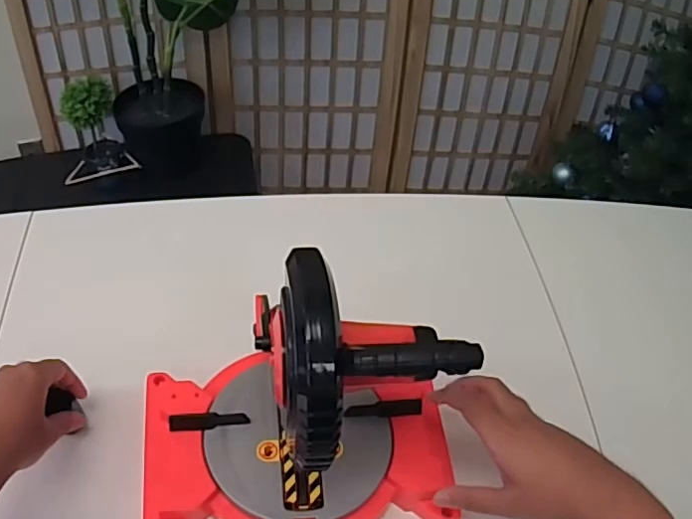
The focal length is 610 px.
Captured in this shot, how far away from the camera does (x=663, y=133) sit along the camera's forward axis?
992 millimetres

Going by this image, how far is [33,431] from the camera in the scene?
1.253 ft

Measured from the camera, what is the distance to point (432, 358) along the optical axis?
321 mm

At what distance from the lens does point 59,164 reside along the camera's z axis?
4.204ft

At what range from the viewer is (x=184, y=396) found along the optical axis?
0.484m

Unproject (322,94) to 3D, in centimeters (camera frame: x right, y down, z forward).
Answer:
(-4.3, -36.2, 130.4)

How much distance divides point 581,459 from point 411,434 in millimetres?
148

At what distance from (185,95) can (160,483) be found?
2.840 feet

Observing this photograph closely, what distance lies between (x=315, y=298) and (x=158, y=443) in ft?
0.696

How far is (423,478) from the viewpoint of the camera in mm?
462

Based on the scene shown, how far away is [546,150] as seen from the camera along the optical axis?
1.473 meters

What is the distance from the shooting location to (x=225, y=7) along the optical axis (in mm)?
1107

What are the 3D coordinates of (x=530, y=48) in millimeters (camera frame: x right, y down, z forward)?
(433, -487, 1303)

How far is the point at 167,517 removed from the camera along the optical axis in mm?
419

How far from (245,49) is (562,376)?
926 mm

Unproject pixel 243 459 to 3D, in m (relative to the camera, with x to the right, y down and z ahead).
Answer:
(-0.078, 0.155, 0.450)
